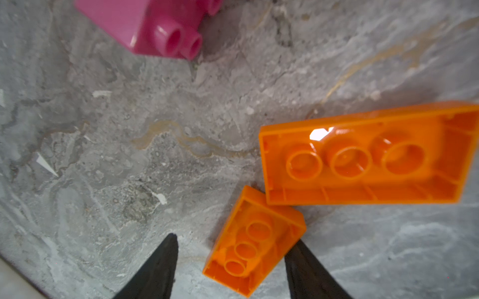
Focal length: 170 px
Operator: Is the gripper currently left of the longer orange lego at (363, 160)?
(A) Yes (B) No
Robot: (A)
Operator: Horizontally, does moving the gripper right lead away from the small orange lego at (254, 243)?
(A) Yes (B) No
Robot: (B)
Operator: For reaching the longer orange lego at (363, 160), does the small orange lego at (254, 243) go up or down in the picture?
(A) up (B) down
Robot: (A)
